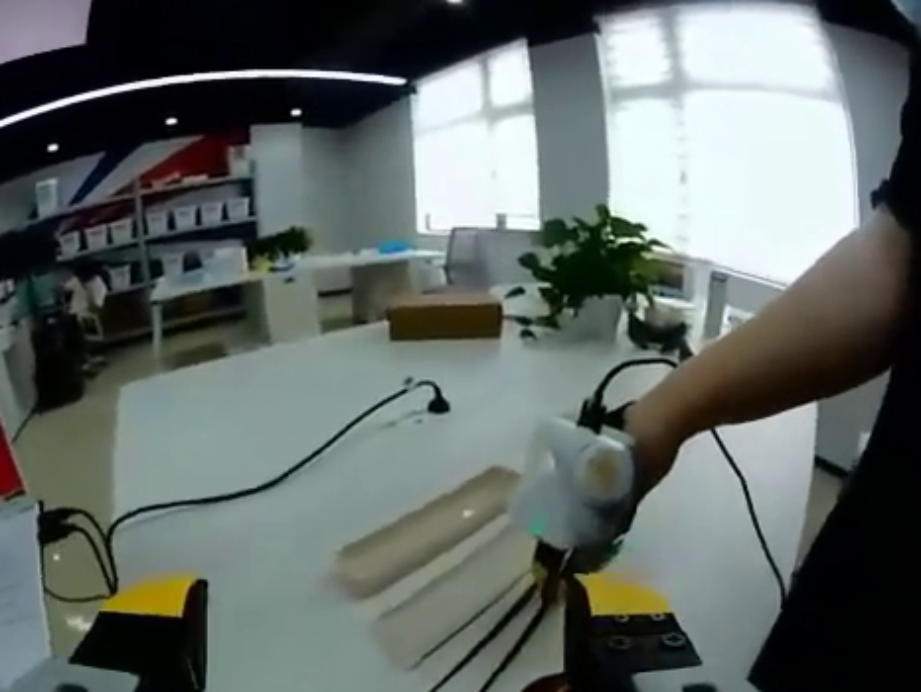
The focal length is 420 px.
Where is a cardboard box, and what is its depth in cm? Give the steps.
Pixel: (443, 313)
Edge pixels: (388, 316), (501, 316)
Size in pixels = 501 - 388 = 113 px
Physical size ≈ 29.6 cm
Depth = focal length × physical size / size in pixels = 420 × 29.6 / 113 = 110.0 cm
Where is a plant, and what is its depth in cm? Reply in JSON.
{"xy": [601, 258], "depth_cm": 98.4}
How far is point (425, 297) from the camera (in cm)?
116.1
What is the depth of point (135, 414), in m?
0.745
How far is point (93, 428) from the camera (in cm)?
235.1
